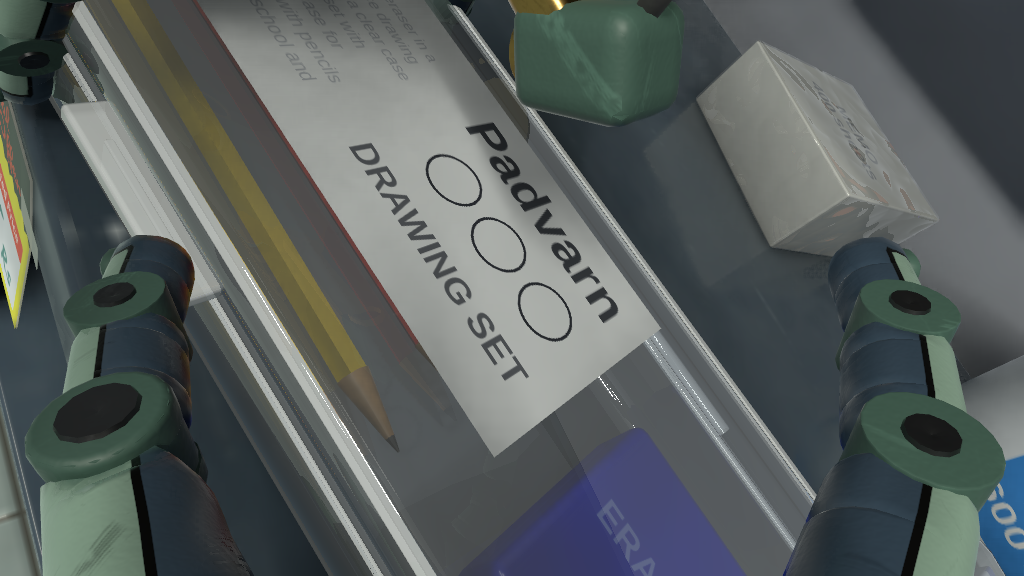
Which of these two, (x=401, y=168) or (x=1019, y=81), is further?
(x=1019, y=81)

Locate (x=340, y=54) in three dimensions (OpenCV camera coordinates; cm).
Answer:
(-3.6, -5.0, 13.2)

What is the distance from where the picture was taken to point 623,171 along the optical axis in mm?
244

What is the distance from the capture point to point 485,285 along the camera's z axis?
0.12 m

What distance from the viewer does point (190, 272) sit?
90 millimetres

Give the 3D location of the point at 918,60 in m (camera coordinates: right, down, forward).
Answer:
(0.238, -0.133, 0.362)

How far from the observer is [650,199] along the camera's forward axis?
0.24 metres

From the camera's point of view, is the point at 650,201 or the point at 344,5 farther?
the point at 650,201

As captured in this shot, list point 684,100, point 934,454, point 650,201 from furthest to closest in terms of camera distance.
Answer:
point 684,100
point 650,201
point 934,454

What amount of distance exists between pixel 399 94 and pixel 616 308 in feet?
0.22

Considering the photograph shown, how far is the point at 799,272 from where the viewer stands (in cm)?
28.4

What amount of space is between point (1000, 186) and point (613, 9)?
0.38 m

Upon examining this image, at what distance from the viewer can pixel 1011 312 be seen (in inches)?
13.79

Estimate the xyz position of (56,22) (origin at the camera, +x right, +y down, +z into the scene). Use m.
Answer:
(-0.076, -0.044, 0.103)

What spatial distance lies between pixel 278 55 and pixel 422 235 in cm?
4.6

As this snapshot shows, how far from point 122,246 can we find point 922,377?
0.10 meters

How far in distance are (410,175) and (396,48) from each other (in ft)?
0.12

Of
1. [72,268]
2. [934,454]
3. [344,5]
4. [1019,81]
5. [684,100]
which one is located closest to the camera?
[934,454]

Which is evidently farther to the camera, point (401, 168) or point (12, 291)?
point (12, 291)

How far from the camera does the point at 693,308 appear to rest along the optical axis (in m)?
0.22

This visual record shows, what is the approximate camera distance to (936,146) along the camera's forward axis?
36.3cm

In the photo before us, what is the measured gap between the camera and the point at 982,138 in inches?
13.65
